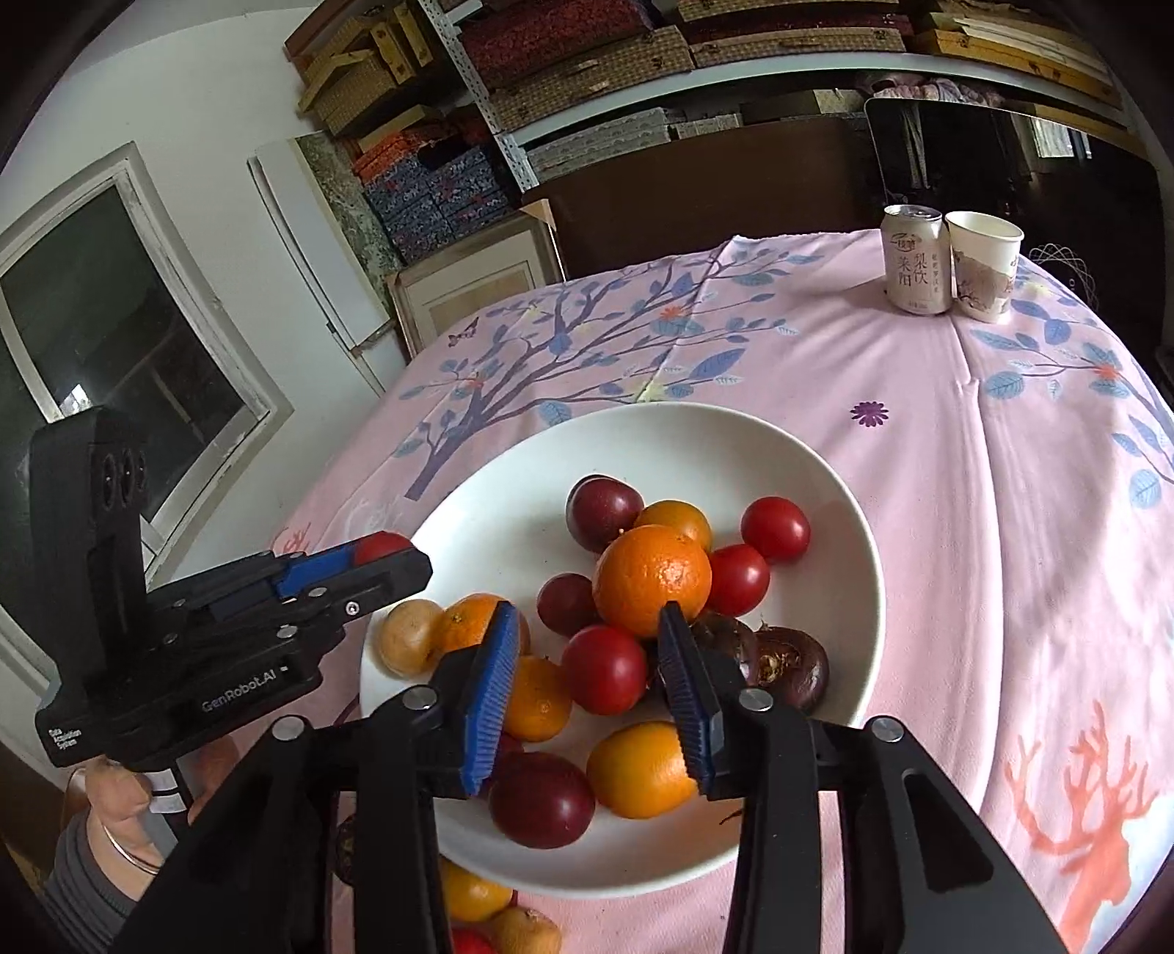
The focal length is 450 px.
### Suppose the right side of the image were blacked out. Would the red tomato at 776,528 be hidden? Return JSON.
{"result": "yes"}

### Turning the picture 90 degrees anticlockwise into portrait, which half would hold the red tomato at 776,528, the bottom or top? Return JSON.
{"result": "top"}

